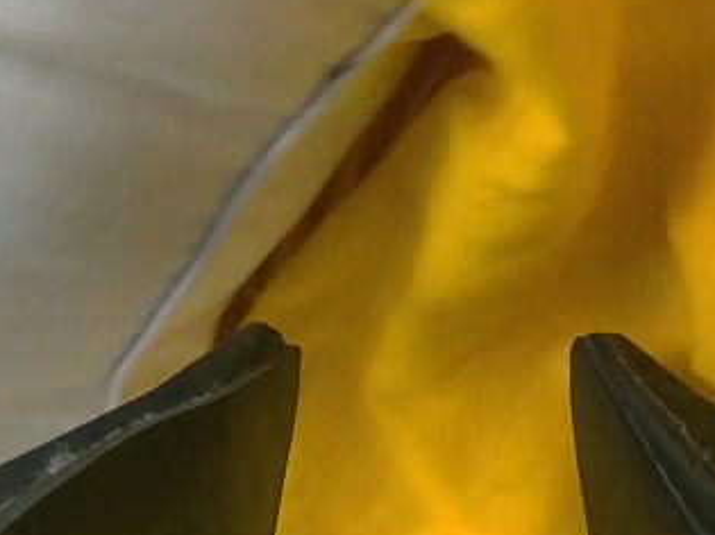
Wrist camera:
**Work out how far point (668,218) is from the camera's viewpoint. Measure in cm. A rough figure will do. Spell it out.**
Fourteen centimetres

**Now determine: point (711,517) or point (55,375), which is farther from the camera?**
Point (55,375)

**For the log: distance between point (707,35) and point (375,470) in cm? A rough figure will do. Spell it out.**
Twelve centimetres

